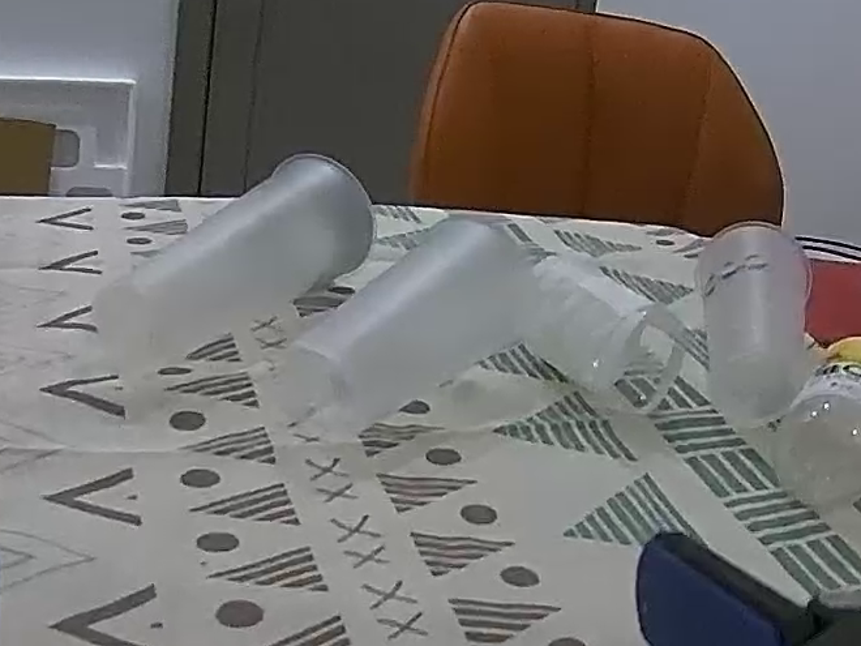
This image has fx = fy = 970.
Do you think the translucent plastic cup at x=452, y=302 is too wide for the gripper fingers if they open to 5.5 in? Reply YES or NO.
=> NO
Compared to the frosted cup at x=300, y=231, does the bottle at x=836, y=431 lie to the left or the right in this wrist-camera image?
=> Right
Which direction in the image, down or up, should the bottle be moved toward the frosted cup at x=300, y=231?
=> Up
